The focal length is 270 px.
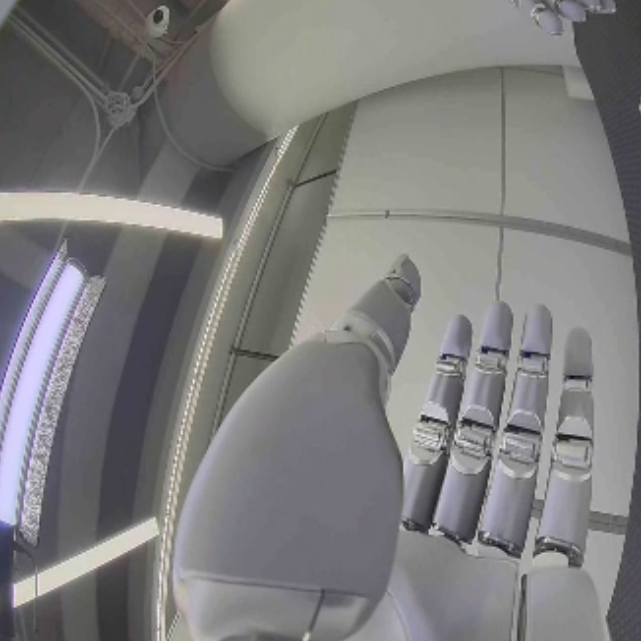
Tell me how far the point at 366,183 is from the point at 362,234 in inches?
10.61

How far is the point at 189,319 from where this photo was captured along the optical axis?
4.808 feet

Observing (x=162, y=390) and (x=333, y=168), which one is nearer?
(x=162, y=390)

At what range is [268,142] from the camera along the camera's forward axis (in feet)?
6.397

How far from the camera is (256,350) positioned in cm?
175.0

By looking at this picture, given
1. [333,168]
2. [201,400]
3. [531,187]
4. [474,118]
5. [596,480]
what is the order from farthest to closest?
1. [333,168]
2. [201,400]
3. [474,118]
4. [531,187]
5. [596,480]

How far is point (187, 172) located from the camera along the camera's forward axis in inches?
68.47

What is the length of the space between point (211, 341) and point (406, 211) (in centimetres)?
121.5

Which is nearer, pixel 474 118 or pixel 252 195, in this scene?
pixel 474 118

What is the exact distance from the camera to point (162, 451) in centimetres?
119.5

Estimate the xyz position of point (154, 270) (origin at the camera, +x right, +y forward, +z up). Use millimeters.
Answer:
(-1005, 1499, 266)

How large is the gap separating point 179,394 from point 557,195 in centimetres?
190.9

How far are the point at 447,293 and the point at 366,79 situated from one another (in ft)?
3.775

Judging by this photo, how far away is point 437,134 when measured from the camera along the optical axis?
1206 millimetres

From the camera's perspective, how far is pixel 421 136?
125.5cm

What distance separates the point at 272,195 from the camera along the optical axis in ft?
6.820

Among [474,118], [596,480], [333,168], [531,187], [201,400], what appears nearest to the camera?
[596,480]

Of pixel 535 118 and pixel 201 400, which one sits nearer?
pixel 535 118

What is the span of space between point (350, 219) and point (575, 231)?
102.0 centimetres

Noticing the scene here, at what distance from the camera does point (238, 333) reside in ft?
5.757

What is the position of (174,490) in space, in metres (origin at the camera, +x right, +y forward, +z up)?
(-0.794, 1.192, -0.657)

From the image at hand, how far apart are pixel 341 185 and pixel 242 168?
924 millimetres

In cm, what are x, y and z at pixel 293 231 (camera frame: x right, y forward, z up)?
(-20.0, 194.5, 51.8)
